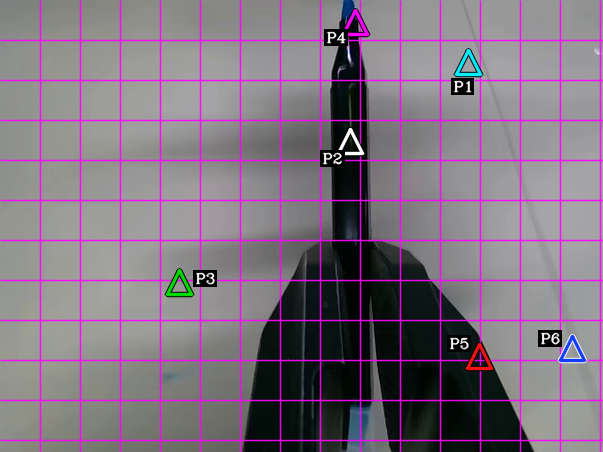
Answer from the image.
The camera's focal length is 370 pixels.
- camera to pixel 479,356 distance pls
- 62 mm
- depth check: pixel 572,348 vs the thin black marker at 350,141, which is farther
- pixel 572,348
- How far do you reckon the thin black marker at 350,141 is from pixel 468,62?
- 192 mm
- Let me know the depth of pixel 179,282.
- 144 mm
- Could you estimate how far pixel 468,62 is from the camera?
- 236 mm
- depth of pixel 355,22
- 95 mm
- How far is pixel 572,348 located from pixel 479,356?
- 198 mm
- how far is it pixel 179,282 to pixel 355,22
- 107 mm
